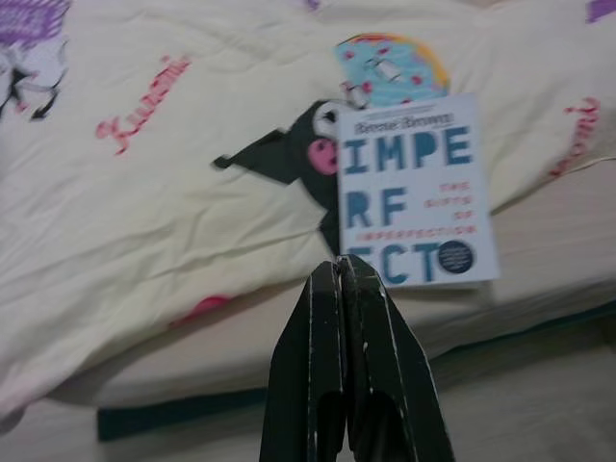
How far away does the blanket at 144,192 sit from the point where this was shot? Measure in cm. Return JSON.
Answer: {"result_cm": 38.2}
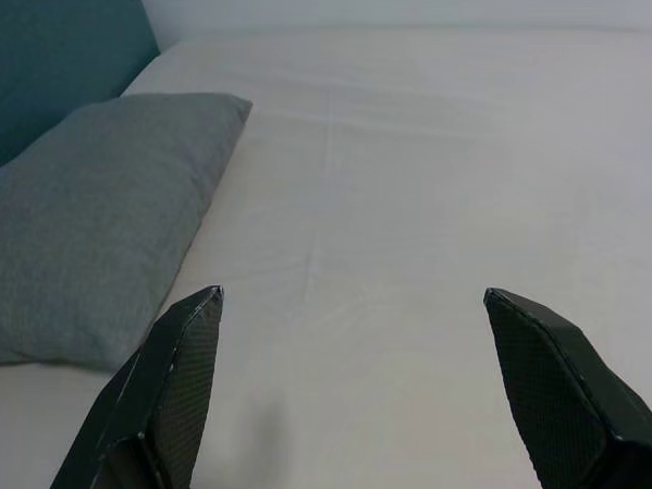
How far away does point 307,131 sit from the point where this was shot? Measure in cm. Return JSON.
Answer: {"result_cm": 69.0}
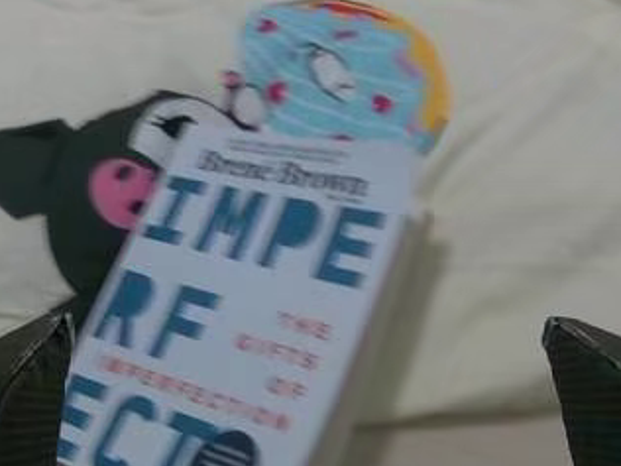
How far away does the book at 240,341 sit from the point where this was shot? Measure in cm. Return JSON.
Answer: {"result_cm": 37.8}
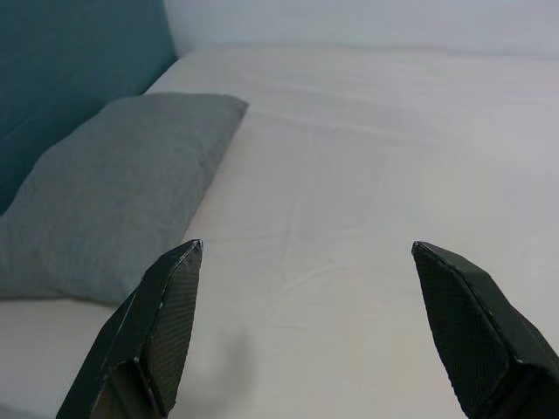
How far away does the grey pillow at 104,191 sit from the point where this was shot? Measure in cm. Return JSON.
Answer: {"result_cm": 42.1}
